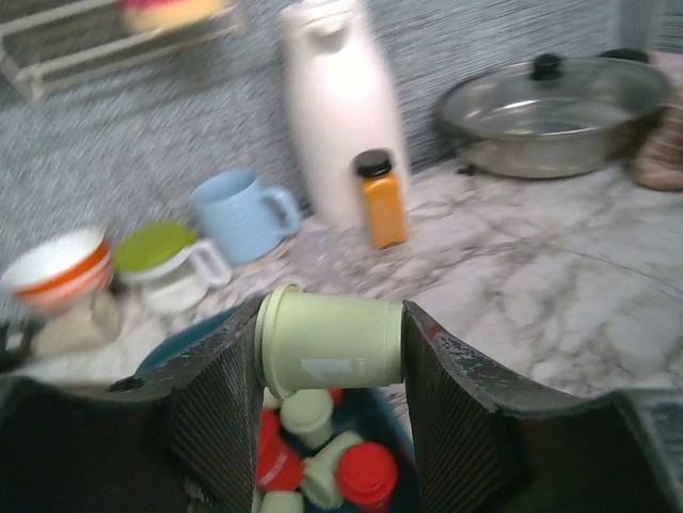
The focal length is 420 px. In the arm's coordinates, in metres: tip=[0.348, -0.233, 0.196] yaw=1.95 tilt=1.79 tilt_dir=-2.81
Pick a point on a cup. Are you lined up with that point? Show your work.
Cup: at (248, 216)
Where the gripper would land, going straight down: (323, 308)
Offset right in the picture ≈ -0.129 m
Offset up in the picture ≈ 0.306 m
Picture right, in the arm's axes = (cos(yaw), sin(yaw)) = (cos(1.95), sin(1.95)) = (-0.370, 0.929)
Picture up, in the arm's axes = (-sin(yaw), cos(yaw)) = (-0.929, -0.370)
Move = offset right * picture right + offset up * picture up = -0.129 * (-0.370, 0.929) + 0.306 * (-0.929, -0.370) = (-0.237, -0.233) m
Goal = tip + move = (0.348, -0.233) + (-0.237, -0.233) = (0.111, -0.466) m
Distance to move = sqrt((-0.237)^2 + (-0.233)^2) = 0.332 m
Lined up (within 0.02 m)? 0.332 >= 0.02, so no
